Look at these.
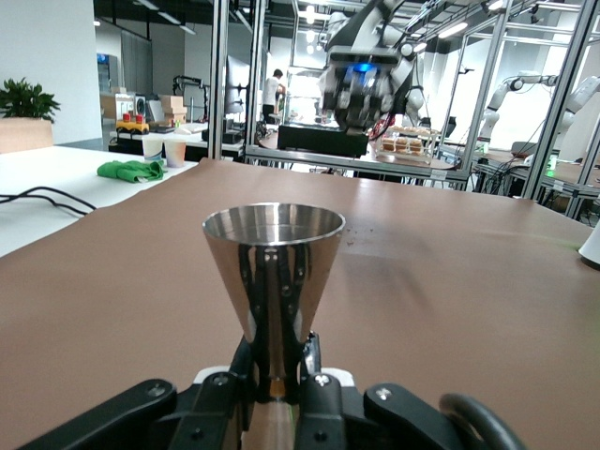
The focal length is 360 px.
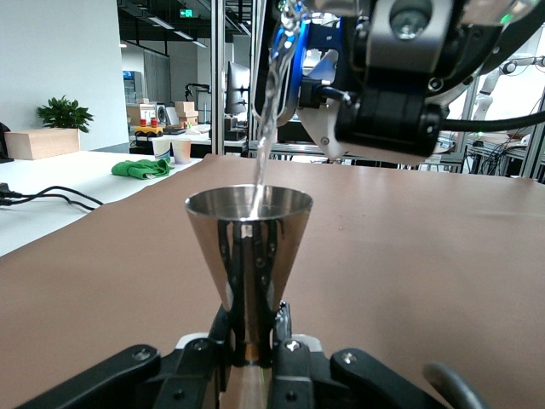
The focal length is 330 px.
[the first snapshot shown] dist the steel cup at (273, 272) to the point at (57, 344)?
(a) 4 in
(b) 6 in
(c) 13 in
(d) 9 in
(c) 13 in
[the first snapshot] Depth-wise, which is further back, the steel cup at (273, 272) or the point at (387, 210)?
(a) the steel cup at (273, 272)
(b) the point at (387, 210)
(b) the point at (387, 210)
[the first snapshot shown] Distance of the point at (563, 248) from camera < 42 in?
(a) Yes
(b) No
(a) Yes
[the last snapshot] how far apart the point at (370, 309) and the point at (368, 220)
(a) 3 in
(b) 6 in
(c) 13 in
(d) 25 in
(c) 13 in
